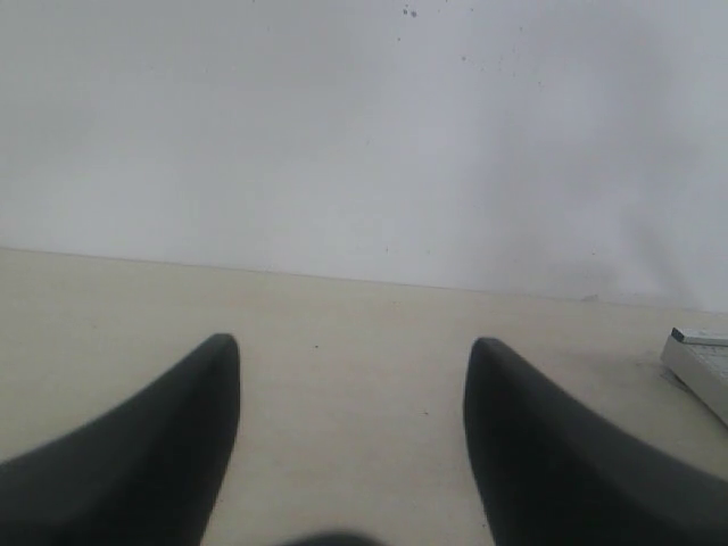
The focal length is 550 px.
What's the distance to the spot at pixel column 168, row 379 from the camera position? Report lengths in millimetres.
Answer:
93
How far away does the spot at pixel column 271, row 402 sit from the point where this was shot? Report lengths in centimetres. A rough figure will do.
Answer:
47
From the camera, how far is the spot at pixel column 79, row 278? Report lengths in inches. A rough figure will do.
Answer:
25
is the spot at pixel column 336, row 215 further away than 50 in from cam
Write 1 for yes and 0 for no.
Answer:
0
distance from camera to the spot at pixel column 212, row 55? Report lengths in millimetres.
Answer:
589
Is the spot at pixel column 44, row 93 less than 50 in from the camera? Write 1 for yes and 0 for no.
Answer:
1
